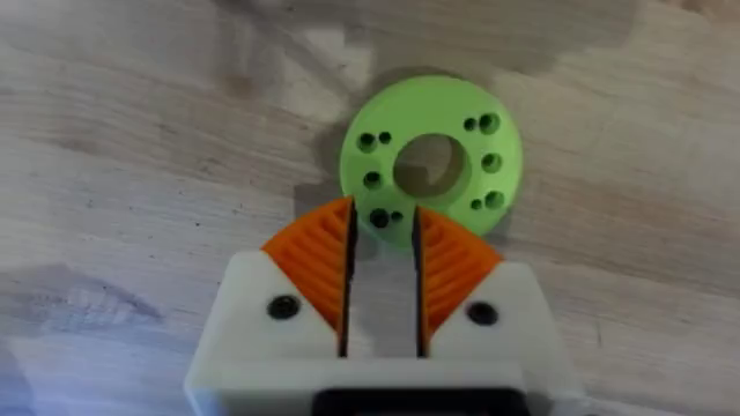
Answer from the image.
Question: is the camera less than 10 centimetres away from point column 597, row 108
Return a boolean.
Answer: False

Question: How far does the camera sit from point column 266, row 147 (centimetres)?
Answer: It's roughly 22.0 centimetres from the lens.

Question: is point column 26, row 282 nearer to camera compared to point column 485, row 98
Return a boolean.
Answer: False

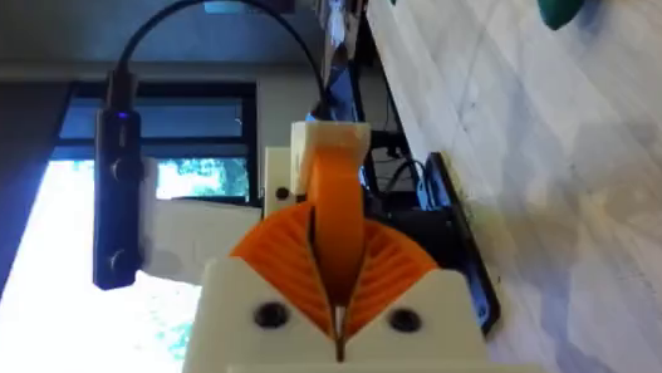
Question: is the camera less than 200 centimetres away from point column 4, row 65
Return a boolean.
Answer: False

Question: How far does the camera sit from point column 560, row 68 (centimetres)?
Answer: It's roughly 30.8 centimetres from the lens.

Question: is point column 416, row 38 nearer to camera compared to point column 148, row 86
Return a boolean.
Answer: True

